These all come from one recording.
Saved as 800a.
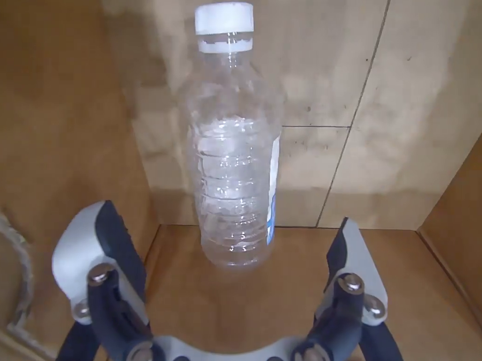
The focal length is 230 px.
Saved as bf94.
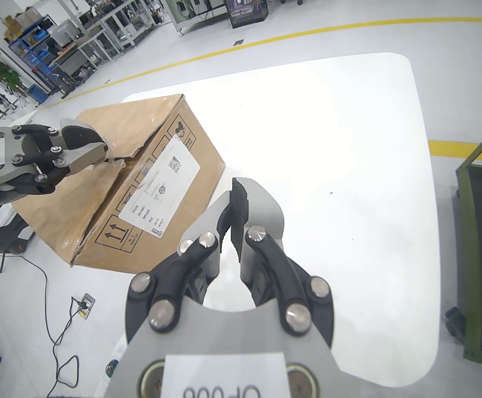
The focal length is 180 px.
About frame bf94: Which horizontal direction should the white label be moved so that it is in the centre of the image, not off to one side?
right

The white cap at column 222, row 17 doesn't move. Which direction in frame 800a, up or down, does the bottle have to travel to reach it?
up

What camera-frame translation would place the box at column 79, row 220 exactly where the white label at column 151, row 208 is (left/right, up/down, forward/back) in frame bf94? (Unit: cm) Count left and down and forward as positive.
[-6.0, -1.0, 4.0]

